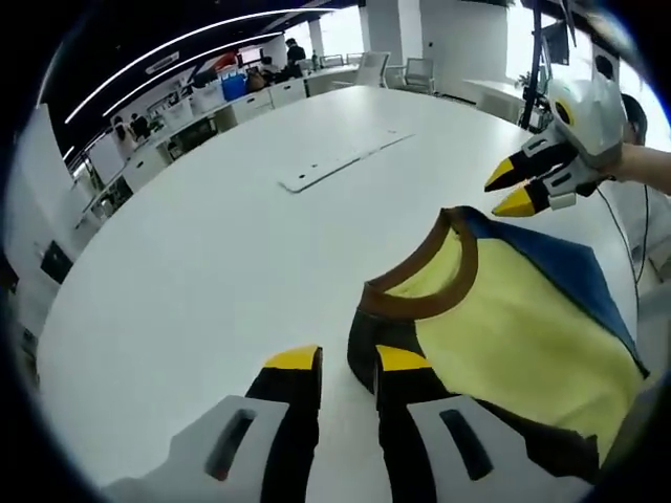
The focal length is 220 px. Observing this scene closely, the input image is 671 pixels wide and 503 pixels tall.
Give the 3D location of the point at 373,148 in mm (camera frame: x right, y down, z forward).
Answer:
(48, -186, 371)

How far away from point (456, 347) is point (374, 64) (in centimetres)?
243.7

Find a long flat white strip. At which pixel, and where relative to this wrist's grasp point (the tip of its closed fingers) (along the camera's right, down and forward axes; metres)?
[346,162], offset (0.002, -0.194, 0.217)

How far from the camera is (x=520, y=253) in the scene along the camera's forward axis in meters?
0.188

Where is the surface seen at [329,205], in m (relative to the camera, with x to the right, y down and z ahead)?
(-0.022, -0.057, 0.276)

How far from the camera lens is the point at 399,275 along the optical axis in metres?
0.197

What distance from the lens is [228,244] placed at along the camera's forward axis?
9.99 inches

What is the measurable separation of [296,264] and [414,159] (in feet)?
0.846

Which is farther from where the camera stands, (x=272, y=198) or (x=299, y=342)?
(x=272, y=198)

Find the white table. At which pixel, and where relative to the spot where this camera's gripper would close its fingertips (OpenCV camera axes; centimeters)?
(210, 272), offset (-16.1, -2.4, 10.4)

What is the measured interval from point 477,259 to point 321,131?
431 mm

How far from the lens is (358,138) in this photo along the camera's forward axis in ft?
1.331

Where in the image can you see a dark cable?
(629, 252)

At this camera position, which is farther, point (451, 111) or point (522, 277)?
point (451, 111)

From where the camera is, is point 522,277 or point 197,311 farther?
point 197,311

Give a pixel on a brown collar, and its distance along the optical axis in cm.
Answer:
[419,288], 18.4 cm

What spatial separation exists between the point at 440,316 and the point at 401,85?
3.682m

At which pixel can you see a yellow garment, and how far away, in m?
[503,325], 0.147 m

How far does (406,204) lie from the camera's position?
10.32 inches

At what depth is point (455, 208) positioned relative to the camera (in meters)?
0.233

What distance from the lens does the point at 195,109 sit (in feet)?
4.451

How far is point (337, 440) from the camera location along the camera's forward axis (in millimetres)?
117
